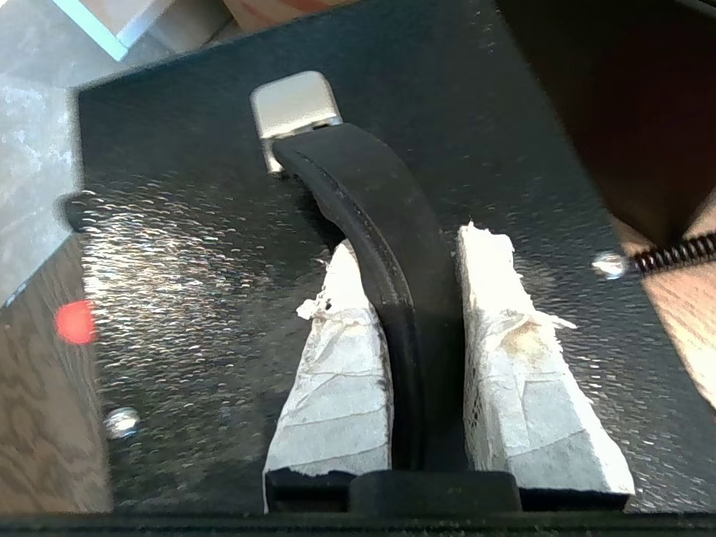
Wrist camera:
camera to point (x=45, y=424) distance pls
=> Roughly 56.6 cm
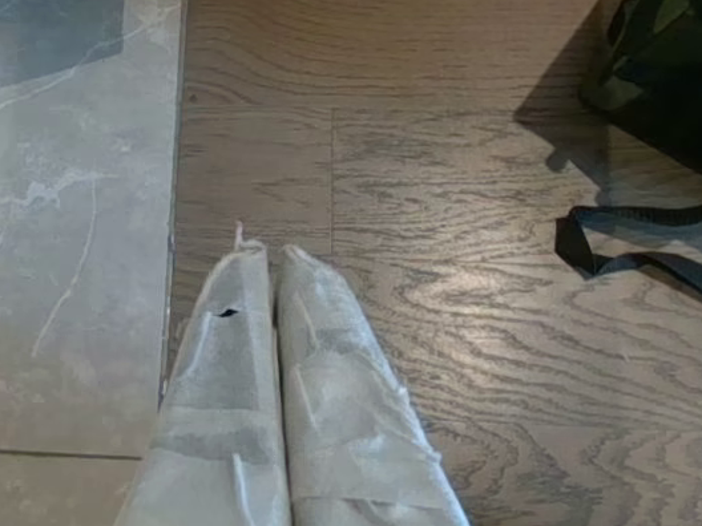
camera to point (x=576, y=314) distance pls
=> Roughly 71.2 cm
